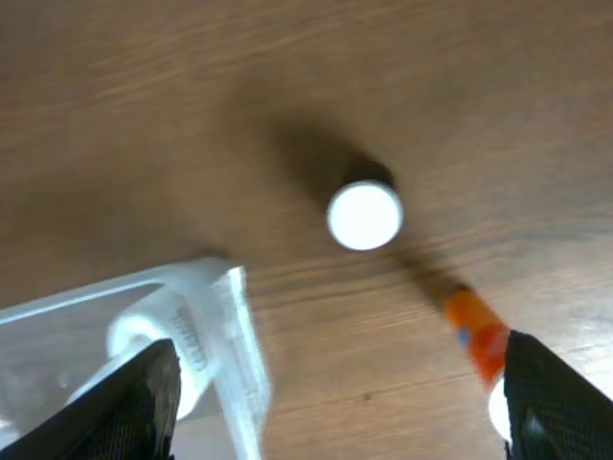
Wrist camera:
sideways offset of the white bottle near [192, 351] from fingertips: left by 6.7 centimetres
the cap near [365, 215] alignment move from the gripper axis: right by 1.8 centimetres and down by 3.0 centimetres
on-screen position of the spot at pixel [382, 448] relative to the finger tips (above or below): below
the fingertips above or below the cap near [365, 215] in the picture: below
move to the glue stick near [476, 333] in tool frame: right by 8.0 centimetres, down by 10.4 centimetres and forward by 13.0 centimetres
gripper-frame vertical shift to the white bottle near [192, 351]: down by 10.5 centimetres
